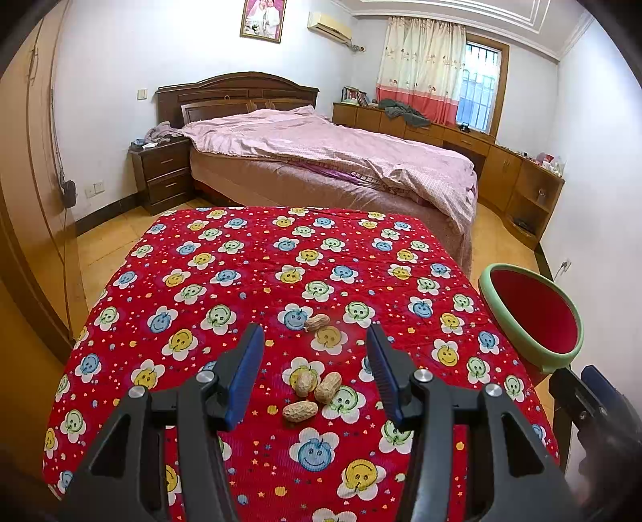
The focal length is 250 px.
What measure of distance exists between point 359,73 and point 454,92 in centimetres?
148.8

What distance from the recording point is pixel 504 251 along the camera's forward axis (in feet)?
5.471

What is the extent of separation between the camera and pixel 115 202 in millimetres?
1425

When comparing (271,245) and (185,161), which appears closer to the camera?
(271,245)

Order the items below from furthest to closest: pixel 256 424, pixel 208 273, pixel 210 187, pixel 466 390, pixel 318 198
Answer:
pixel 210 187
pixel 318 198
pixel 208 273
pixel 256 424
pixel 466 390

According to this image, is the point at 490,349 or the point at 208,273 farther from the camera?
the point at 208,273

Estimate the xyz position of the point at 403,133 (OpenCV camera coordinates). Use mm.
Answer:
(1112, -1713, 2747)

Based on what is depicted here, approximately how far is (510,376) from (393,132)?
3.312 metres

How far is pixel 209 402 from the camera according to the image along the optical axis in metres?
0.064

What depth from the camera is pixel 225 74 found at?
1623 mm

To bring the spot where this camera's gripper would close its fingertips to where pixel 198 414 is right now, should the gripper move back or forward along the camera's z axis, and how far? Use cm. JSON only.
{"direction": "back", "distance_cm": 7.6}

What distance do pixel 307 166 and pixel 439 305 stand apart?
0.957 metres

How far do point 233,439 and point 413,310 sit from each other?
0.250 meters

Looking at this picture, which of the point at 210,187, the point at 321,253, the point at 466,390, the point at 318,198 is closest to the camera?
the point at 466,390

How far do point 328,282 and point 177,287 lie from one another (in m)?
0.200

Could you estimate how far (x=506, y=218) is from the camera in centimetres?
209.7

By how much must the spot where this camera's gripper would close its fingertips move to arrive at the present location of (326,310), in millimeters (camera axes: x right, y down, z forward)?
(10, 17, 154)

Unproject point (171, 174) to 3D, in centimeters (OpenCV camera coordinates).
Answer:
(-106.1, -66.2, 147.8)

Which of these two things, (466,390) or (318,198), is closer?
(466,390)

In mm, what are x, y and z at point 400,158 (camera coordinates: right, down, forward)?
(491, -637, 1311)

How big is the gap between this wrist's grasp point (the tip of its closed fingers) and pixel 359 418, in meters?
0.117

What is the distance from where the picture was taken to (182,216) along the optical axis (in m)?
0.436

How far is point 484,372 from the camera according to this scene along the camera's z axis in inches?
8.61

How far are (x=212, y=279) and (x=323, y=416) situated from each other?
0.718 ft

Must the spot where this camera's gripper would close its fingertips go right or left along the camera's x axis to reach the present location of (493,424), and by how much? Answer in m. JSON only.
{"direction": "right", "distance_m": 0.051}

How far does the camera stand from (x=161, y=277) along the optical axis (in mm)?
294

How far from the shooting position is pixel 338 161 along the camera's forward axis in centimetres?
100.9
